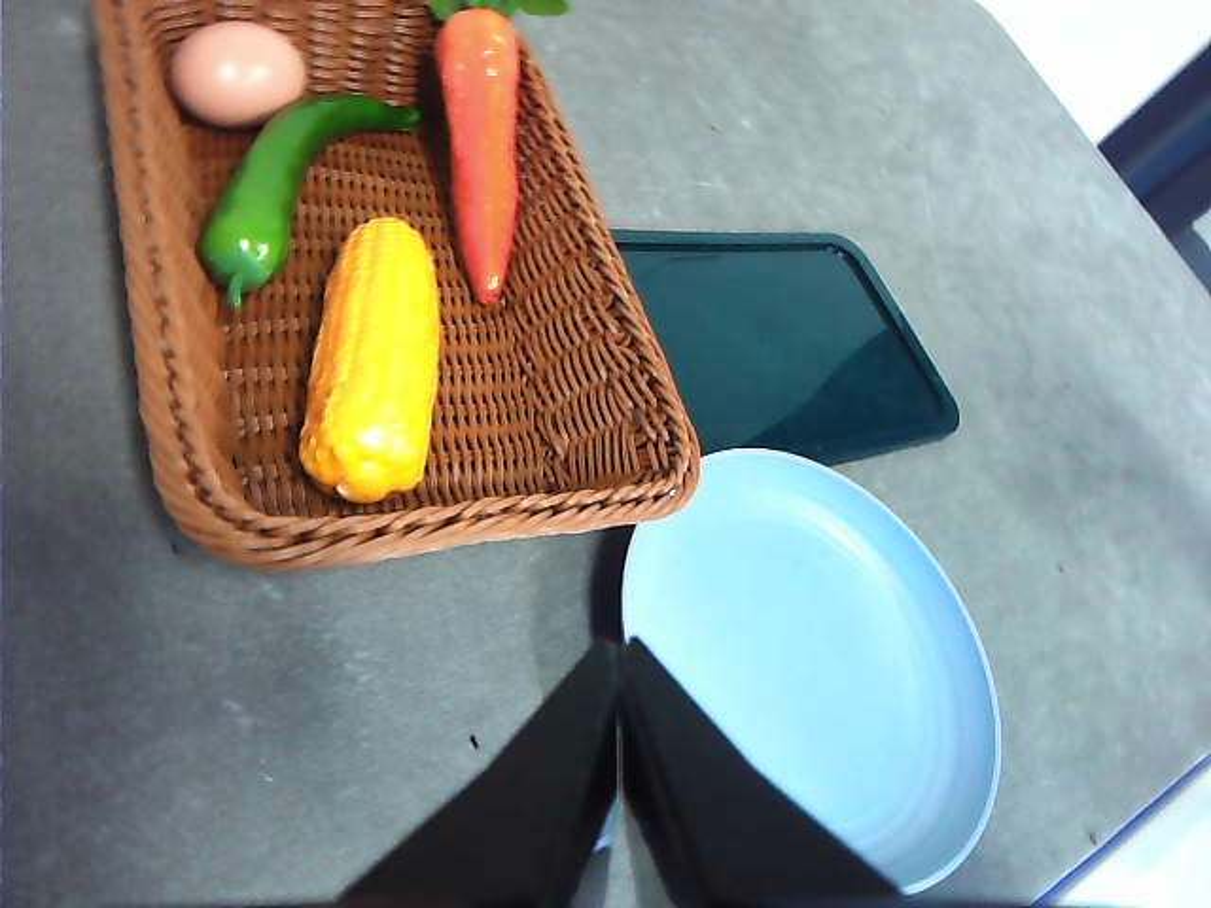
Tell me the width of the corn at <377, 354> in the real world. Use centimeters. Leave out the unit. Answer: 4.6
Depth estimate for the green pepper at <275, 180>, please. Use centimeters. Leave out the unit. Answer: 36.0
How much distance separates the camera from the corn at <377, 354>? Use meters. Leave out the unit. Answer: 0.316
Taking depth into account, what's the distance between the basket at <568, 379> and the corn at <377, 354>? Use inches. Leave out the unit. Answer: 3.9
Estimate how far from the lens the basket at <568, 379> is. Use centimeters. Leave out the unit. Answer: 39.1
